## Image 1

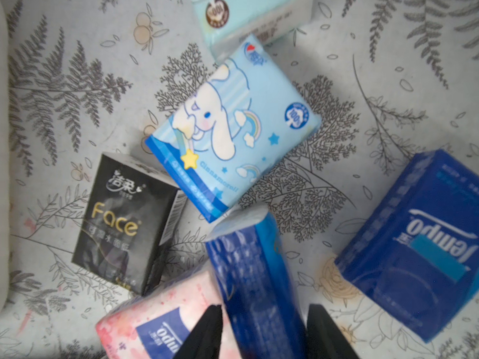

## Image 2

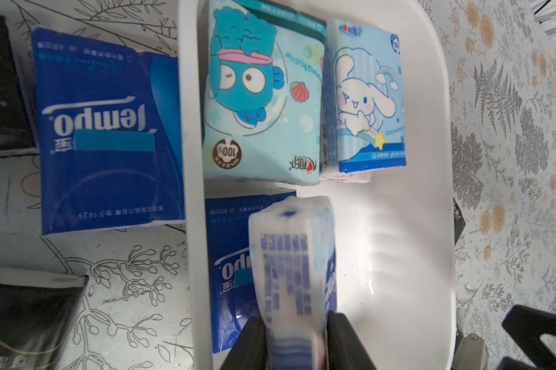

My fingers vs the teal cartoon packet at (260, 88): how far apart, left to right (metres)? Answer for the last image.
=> 0.013 m left
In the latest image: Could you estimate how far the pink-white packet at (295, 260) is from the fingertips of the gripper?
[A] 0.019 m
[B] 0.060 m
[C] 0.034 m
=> [C]
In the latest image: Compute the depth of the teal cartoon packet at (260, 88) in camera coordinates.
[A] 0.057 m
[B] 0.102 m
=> [B]
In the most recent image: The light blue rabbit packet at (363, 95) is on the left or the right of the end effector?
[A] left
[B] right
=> [B]
